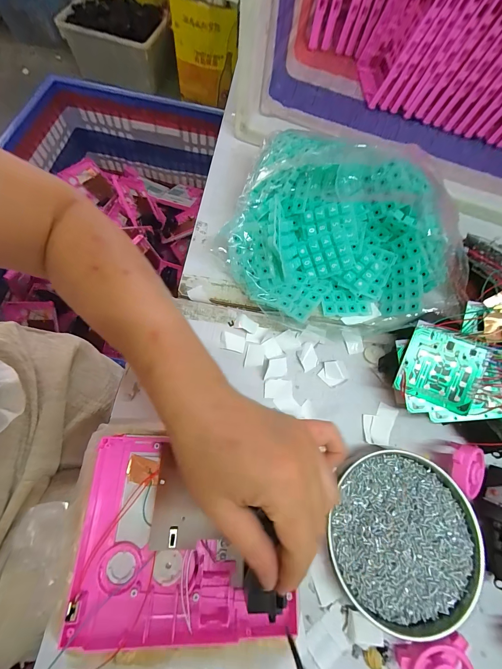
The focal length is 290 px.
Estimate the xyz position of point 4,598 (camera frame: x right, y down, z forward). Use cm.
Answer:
(-23.6, 25.2, 27.4)

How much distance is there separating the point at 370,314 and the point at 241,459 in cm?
25.3

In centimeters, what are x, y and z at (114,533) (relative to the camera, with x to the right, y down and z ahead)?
(-10.7, 15.5, 22.4)

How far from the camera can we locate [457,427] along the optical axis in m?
0.312

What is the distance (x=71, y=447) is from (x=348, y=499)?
13.06 inches

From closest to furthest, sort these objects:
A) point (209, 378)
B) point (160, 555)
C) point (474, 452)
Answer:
1. point (209, 378)
2. point (160, 555)
3. point (474, 452)

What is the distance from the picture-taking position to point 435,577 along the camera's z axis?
24.5 centimetres

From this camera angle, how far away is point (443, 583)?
9.62 inches

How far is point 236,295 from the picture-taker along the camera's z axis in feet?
1.117

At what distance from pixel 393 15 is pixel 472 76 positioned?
160mm

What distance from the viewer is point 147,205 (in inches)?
36.50

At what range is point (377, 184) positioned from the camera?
1.111ft

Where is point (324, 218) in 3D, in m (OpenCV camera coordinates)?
(0.084, -0.132, 0.326)

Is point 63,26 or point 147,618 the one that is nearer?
point 147,618

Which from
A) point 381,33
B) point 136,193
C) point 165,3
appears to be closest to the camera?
point 381,33

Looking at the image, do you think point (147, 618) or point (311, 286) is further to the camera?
point (311, 286)

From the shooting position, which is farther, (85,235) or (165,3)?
(165,3)

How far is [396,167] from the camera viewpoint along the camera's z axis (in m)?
0.323

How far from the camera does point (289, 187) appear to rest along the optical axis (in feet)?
1.063

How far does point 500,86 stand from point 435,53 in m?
0.108

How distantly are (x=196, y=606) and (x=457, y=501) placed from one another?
24.6 centimetres

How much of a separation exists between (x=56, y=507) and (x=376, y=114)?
68.5 centimetres

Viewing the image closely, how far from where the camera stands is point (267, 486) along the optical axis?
0.149 meters
